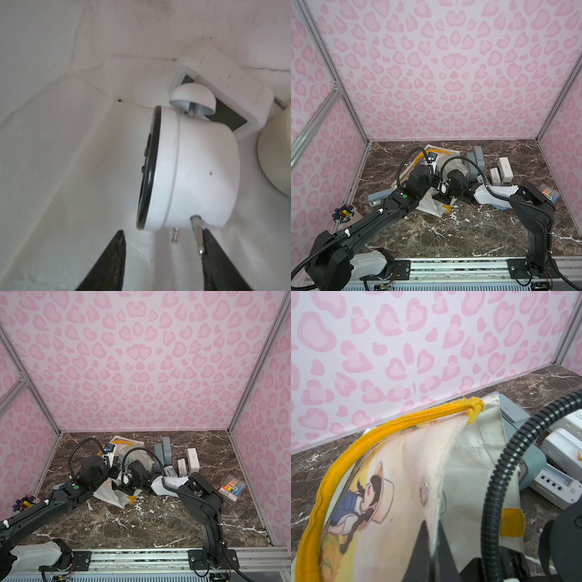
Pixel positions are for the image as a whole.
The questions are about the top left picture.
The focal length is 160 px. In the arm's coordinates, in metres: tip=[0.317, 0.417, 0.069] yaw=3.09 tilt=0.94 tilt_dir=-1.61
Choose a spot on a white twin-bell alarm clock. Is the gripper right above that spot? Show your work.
White twin-bell alarm clock: at (197, 171)
Spot straight below the gripper: (162, 238)
Offset right in the picture: about 0.018 m
Offset up in the picture: about 0.030 m
Picture right, in the arm's axes = (cos(yaw), sin(yaw)) = (cos(3.09), sin(3.09)) = (-0.999, 0.052)
Picture up, in the arm's axes = (-sin(yaw), cos(yaw)) = (-0.052, -0.999)
Move = offset right * picture right + offset up * picture up = 0.018 * (-0.999, 0.052) + 0.030 * (-0.052, -0.999) = (-0.020, -0.029) m
New position = tip + move = (0.317, 0.417) + (-0.020, -0.029) = (0.297, 0.388) m
Length of the move = sqrt((-0.020)^2 + (-0.029)^2) = 0.035 m
Lined up (within 0.02 m)? 0.035 >= 0.02, so no
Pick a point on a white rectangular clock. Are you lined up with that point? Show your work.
White rectangular clock: at (227, 83)
Spot straight below the gripper: (162, 238)
Offset right in the picture: about 0.045 m
Offset up in the picture: about 0.091 m
Picture right, in the arm's axes = (cos(yaw), sin(yaw)) = (cos(3.09), sin(3.09)) = (-0.999, 0.052)
Picture up, in the arm's axes = (-sin(yaw), cos(yaw)) = (-0.052, -0.999)
Move = offset right * picture right + offset up * picture up = 0.045 * (-0.999, 0.052) + 0.091 * (-0.052, -0.999) = (-0.050, -0.089) m
New position = tip + move = (0.317, 0.417) + (-0.050, -0.089) = (0.267, 0.328) m
Length of the move = sqrt((-0.050)^2 + (-0.089)^2) = 0.102 m
Lined up (within 0.02 m)? 0.102 >= 0.02, so no
